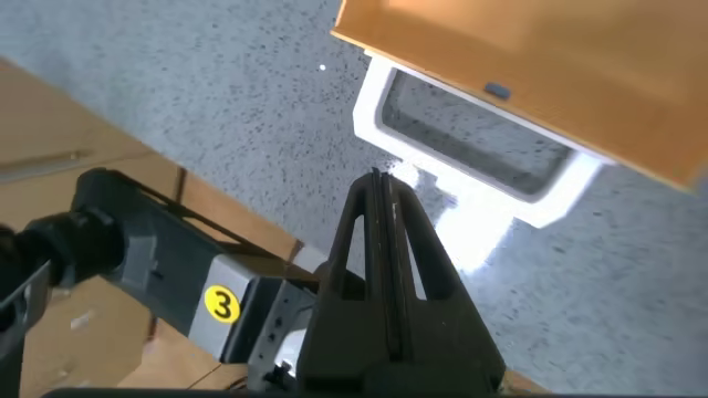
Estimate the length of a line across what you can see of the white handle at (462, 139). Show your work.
Physical size ≈ 14.6 cm
Edges: (360, 90), (579, 196)
Size in pixels = sqrt((579 - 360)^2 + (196 - 90)^2) = 243 px
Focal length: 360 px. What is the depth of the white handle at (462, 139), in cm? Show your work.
Depth = focal length * physical size / size in pixels = 360 * 14.6 / 243 = 21.6 cm
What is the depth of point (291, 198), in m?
0.322
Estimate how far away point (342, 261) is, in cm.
9.2
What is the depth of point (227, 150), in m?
0.333
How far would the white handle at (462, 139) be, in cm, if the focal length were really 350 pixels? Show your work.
Depth = focal length * physical size / size in pixels = 350 * 14.6 / 243 = 21.0 cm
